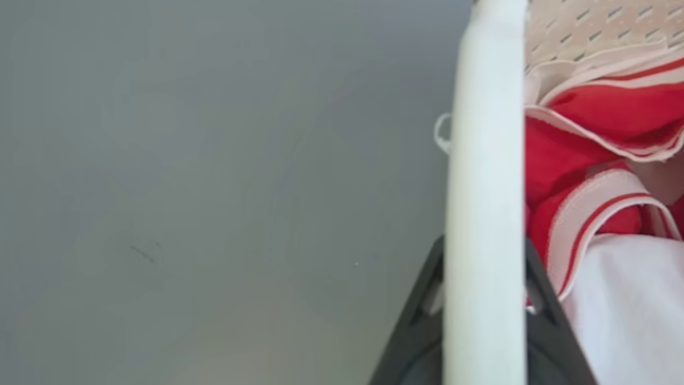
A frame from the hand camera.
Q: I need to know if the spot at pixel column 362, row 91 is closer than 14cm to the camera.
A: No
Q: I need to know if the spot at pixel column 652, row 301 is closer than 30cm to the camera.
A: Yes
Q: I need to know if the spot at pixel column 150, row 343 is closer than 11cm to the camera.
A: No
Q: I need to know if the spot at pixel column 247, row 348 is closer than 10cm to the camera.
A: No
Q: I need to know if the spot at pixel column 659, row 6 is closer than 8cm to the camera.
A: No
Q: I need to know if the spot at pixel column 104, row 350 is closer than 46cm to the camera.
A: Yes
